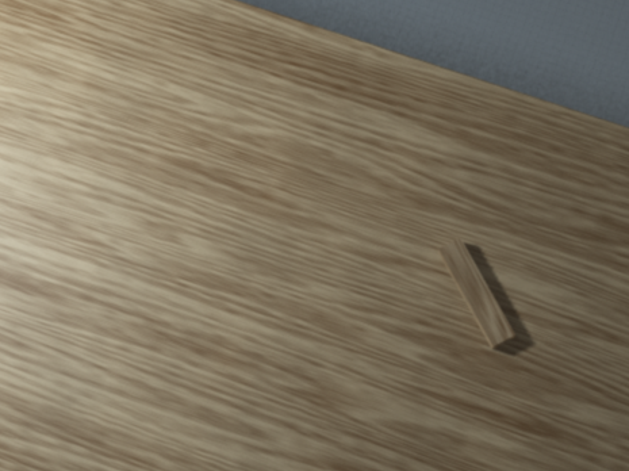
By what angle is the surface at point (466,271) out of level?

0°

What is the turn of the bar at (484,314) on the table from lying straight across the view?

64°

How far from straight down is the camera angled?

18°

